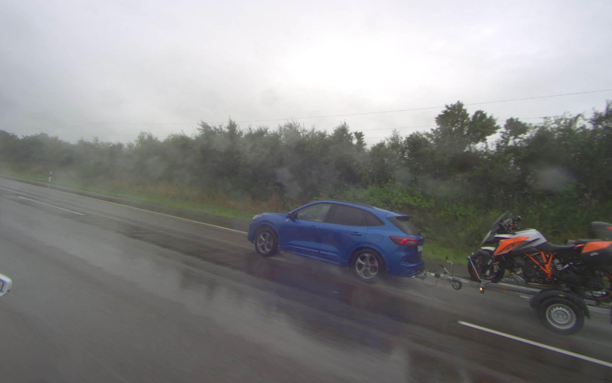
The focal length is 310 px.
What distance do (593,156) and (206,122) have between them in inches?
957

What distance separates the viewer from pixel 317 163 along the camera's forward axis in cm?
2213

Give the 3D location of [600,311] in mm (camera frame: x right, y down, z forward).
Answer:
(4296, 1563, 4613)

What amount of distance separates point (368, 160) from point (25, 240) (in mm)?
18801

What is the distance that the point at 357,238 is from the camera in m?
6.66

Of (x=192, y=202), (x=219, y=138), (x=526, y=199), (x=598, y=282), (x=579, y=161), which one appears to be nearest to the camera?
(x=598, y=282)

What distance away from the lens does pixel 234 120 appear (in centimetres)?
2586

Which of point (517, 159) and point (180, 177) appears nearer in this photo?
point (517, 159)

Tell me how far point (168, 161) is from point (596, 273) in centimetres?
3209

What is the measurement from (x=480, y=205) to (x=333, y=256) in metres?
13.3

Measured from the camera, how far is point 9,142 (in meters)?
48.9

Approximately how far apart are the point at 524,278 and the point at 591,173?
13.6 m

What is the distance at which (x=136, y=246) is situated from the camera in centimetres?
717

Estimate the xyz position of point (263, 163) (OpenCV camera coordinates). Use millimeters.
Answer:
(-3343, -2618, 23766)

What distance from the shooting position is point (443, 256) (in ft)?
19.3

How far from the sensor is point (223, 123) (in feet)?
85.9

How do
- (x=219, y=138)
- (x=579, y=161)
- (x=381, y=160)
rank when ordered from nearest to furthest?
(x=579, y=161) → (x=381, y=160) → (x=219, y=138)

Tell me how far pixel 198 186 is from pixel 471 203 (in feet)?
69.0

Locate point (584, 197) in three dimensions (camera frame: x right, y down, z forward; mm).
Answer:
(14072, -127, 15998)

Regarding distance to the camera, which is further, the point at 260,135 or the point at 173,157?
the point at 173,157

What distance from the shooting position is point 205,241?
875 cm

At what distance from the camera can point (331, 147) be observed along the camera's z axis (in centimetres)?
2016

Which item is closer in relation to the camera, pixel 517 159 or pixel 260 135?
pixel 517 159
